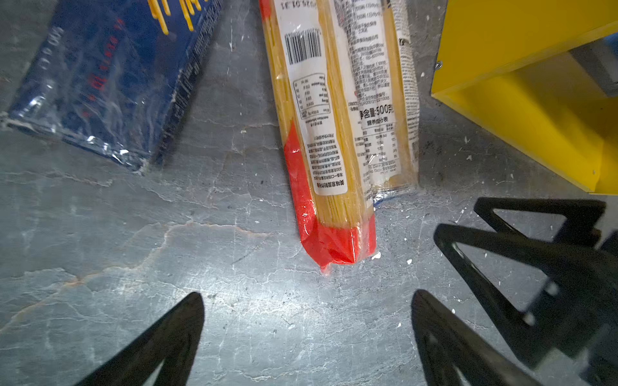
> Tell me how far the end effector's fingertips are from the long Barilla spaghetti box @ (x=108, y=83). (in centimeters) Number only.
16.1
